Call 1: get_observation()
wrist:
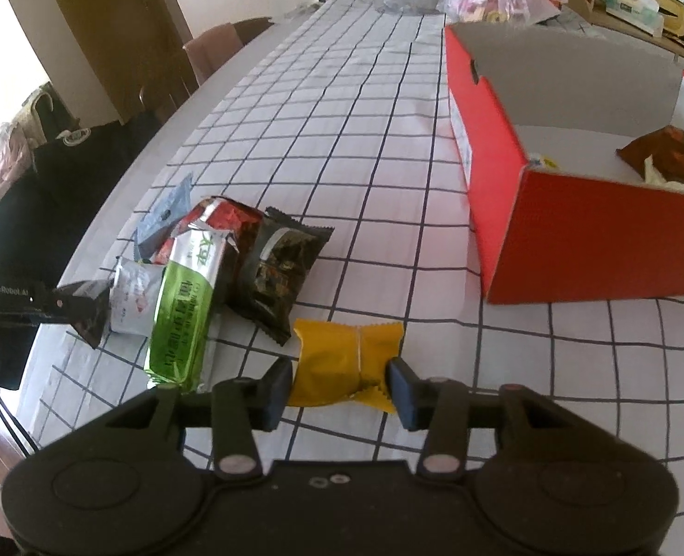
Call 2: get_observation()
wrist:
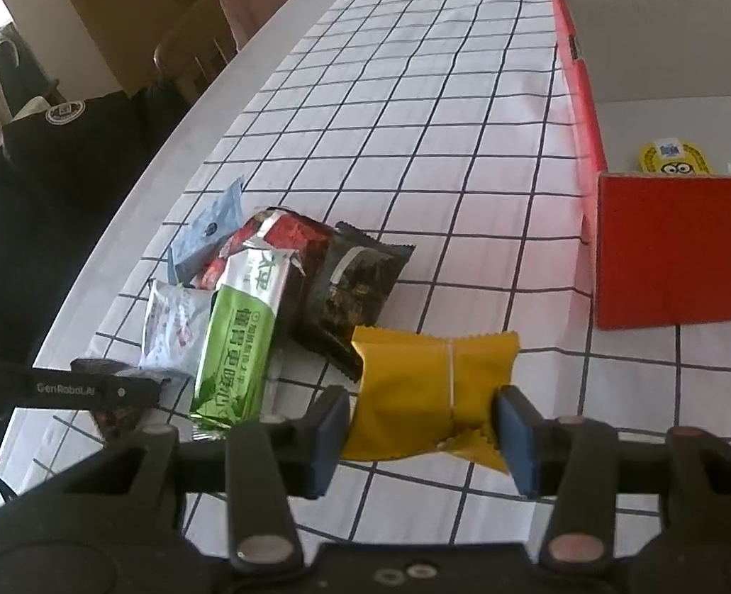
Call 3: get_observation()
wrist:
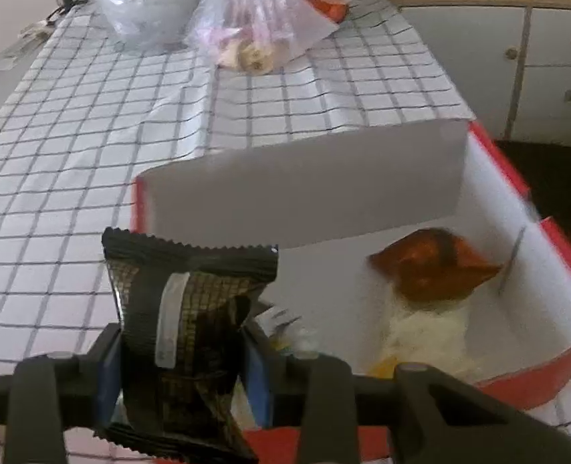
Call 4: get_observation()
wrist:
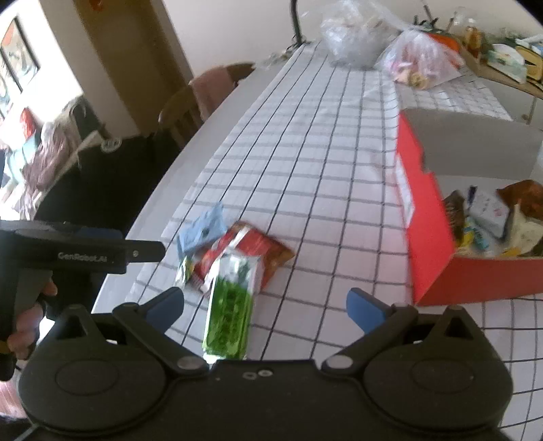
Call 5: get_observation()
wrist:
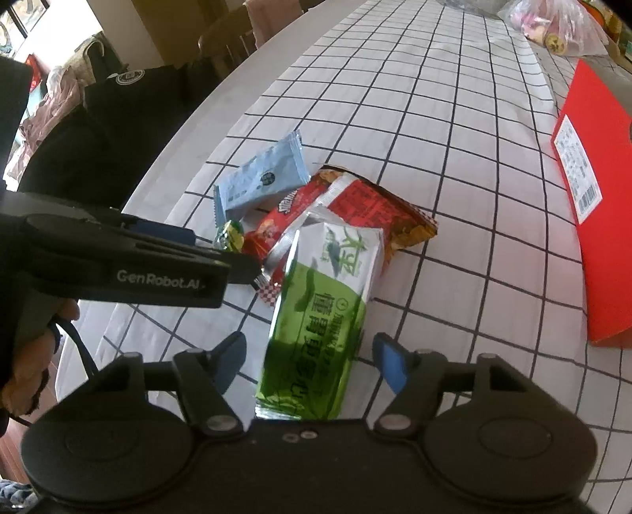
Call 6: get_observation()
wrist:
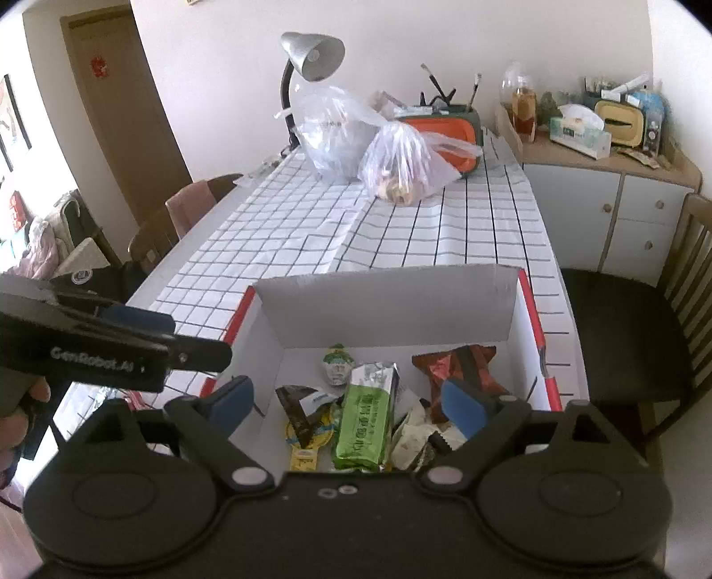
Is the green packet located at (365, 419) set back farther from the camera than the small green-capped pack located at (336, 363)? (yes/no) No
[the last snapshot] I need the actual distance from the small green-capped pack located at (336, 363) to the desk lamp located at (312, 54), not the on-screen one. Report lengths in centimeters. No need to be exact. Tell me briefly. About 71cm apart.
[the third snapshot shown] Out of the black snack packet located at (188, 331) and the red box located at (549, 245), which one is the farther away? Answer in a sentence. The red box is farther.
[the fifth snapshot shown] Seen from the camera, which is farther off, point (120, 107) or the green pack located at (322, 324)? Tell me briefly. Looks like point (120, 107).
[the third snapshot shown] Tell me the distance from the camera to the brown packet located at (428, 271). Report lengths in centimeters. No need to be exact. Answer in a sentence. It's roughly 34cm from the lens.
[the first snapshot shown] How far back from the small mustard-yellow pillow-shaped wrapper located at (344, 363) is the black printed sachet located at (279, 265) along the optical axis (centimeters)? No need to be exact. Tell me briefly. Just about 7cm.
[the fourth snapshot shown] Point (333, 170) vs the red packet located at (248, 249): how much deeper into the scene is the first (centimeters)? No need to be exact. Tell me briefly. About 9cm.
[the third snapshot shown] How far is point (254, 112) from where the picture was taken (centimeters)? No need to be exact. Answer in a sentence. It's about 61cm away.
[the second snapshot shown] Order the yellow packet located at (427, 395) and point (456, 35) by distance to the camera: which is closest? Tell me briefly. The yellow packet located at (427, 395).
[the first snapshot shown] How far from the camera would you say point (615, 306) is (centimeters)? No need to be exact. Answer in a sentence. That's 18cm.
